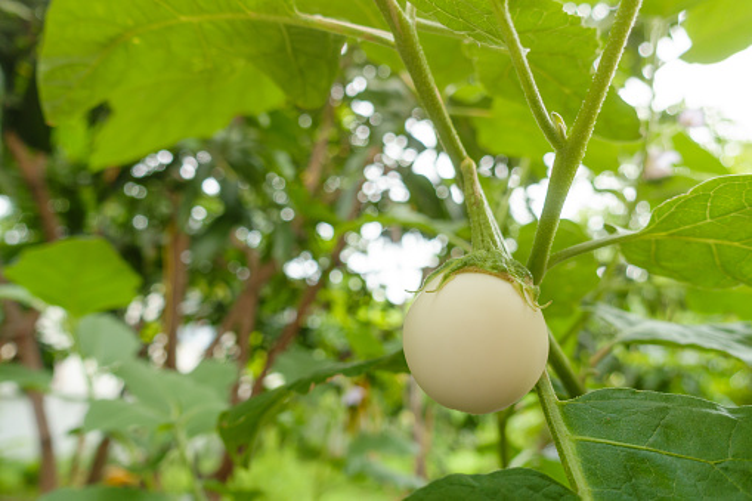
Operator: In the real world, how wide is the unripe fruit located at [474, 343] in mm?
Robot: The width of the unripe fruit located at [474, 343] is 42 millimetres.
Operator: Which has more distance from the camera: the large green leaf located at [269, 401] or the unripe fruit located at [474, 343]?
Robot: From the camera's viewpoint, the farther of the unripe fruit located at [474, 343] and the large green leaf located at [269, 401] is the large green leaf.
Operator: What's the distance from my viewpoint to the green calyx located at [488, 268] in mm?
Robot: The range from the camera to the green calyx located at [488, 268] is 225 millimetres.
